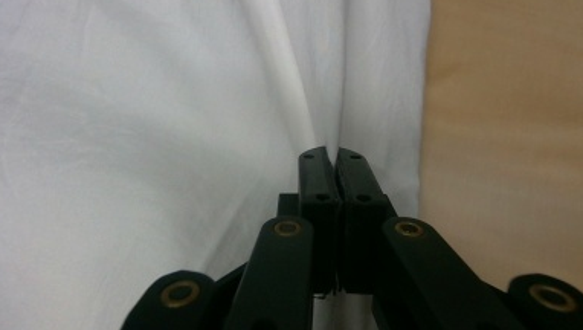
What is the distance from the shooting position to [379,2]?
0.155 metres

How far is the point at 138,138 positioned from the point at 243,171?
0.056 meters

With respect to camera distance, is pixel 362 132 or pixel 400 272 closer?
pixel 400 272

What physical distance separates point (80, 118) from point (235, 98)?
0.078m

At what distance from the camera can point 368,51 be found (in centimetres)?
15.0

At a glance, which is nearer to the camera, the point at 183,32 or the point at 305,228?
the point at 305,228

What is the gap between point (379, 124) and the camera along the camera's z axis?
0.443 feet

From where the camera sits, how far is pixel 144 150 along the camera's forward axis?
154 millimetres

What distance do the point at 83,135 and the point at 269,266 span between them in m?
0.140

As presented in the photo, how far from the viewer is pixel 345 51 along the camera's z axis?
0.151 m

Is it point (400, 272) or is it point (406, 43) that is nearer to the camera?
point (400, 272)

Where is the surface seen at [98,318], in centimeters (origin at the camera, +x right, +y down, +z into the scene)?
(-7.0, 5.5, 12.0)

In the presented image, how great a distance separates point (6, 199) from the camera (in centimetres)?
14.1

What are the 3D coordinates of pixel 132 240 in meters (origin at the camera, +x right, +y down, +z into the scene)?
(-0.063, 0.030, 0.133)

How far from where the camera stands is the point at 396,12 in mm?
156

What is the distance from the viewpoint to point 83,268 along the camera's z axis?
0.129 metres

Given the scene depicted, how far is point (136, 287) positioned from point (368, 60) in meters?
0.132

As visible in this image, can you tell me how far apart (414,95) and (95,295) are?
148 millimetres

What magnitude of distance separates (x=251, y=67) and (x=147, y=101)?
54 mm

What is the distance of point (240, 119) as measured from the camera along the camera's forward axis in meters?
0.154

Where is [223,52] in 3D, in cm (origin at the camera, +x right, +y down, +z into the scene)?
(-3.4, -5.6, 16.5)
